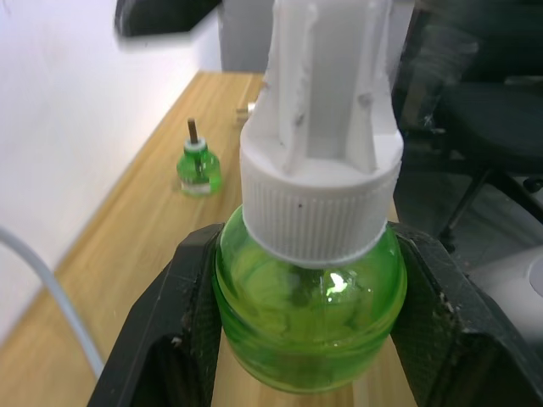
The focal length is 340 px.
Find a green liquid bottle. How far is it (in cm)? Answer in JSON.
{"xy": [306, 330], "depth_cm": 6.4}
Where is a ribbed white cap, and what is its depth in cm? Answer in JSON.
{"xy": [323, 146], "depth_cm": 5.6}
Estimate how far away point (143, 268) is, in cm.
26.5
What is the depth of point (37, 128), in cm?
24.0
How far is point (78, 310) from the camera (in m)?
0.235
